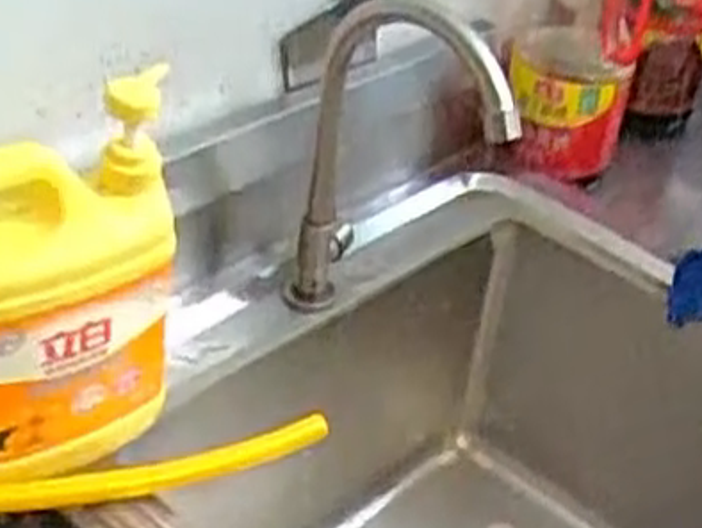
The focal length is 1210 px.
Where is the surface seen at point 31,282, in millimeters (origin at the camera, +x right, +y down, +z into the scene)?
(-167, 11, 641)

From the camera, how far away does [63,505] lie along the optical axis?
72.5cm

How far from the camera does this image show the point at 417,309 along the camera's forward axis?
101.1 cm

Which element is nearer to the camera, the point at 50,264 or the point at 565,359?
the point at 50,264

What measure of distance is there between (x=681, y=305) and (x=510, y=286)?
165mm

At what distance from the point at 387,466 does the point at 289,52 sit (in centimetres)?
42.8

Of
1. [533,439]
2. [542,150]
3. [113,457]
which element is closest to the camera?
[113,457]

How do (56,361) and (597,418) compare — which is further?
(597,418)

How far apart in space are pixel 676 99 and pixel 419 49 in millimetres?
353

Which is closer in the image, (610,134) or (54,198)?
(54,198)

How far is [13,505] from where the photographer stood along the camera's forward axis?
0.713m

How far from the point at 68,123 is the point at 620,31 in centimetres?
50.1

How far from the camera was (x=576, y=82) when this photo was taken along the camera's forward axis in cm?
107.3

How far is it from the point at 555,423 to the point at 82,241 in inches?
25.83

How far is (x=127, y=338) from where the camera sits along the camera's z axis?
70.4 cm

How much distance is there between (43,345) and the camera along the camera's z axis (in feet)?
2.192

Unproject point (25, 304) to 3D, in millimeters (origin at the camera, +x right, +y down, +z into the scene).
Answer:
(-169, 22, 639)

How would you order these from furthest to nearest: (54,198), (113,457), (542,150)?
(542,150) > (113,457) > (54,198)

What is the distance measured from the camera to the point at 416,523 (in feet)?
3.649

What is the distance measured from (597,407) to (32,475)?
65.4 cm

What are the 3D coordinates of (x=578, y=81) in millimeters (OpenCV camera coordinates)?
(199, -158, 1073)

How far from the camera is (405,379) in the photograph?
1064mm

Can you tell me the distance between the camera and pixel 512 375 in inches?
44.94
